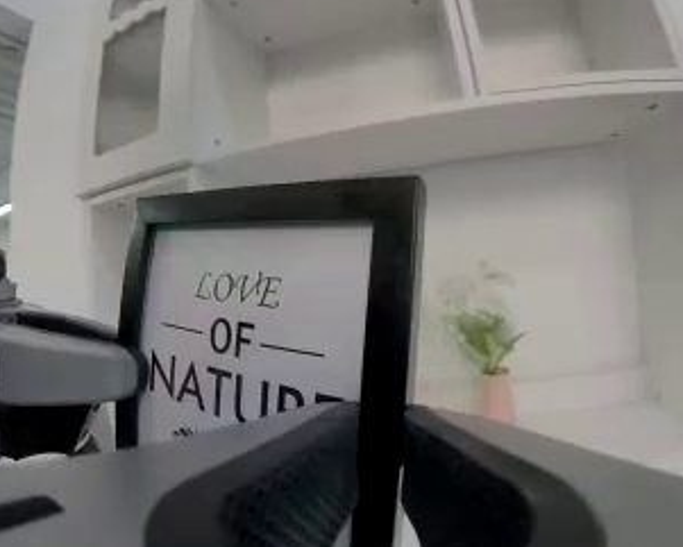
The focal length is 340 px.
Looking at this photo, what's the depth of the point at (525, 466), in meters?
It's 0.066 m away.
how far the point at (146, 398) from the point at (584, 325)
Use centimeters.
It comes to 64.0 cm.
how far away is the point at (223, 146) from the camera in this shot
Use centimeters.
It's roughly 58.3 cm from the lens.
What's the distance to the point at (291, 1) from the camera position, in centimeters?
Its depth is about 53.3 cm.
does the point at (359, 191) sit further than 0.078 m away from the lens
yes
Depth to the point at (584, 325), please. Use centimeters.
I'd estimate 52.3 cm.
